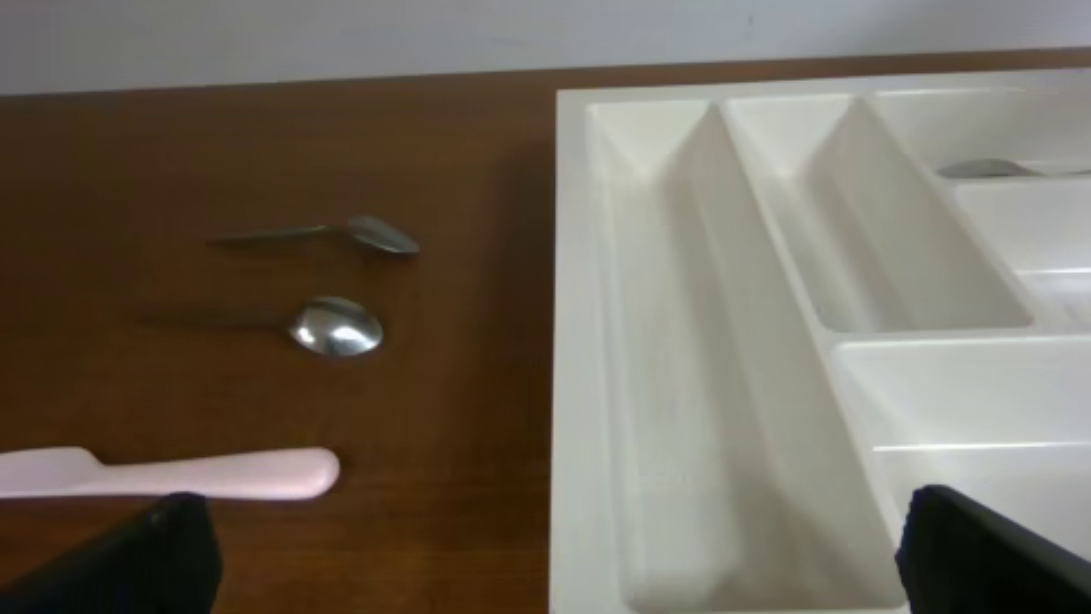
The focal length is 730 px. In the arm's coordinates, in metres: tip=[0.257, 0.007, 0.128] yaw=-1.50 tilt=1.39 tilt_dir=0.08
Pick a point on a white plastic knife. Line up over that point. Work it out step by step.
White plastic knife: at (39, 472)
Spot straight below the gripper: below the picture
Gap right in the picture ≈ -0.210 m
Gap up in the picture ≈ 0.120 m
Picture right, in the arm's axes = (cos(yaw), sin(yaw)) = (cos(-1.50), sin(-1.50)) = (0.071, -0.997)
Picture up, in the arm's axes = (-sin(yaw), cos(yaw)) = (0.997, 0.071)
Move = gap right × picture right + gap up × picture up = -0.210 × (0.071, -0.997) + 0.120 × (0.997, 0.071) = (0.105, 0.218) m
Target = tip + move = (0.257, 0.007) + (0.105, 0.218) = (0.362, 0.225) m
Distance to move = √(0.105² + 0.218²) = 0.242 m
Lined up already (within 0.02 m)? 0.242 ≥ 0.02, so no
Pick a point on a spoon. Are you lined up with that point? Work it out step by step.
Spoon: at (367, 226)
Spot straight below the gripper: below the picture
Gap right in the picture ≈ -0.114 m
Gap up in the picture ≈ 0.277 m
Picture right, in the arm's axes = (cos(yaw), sin(yaw)) = (cos(-1.50), sin(-1.50)) = (0.071, -0.997)
Picture up, in the arm's axes = (-sin(yaw), cos(yaw)) = (0.997, 0.071)
Move = gap right × picture right + gap up × picture up = -0.114 × (0.071, -0.997) + 0.277 × (0.997, 0.071) = (0.268, 0.133) m
Target = tip + move = (0.257, 0.007) + (0.268, 0.133) = (0.525, 0.140) m
Distance to move = √(0.268² + 0.133²) = 0.299 m
Lined up (within 0.02 m)? 0.299 ≥ 0.02, so no
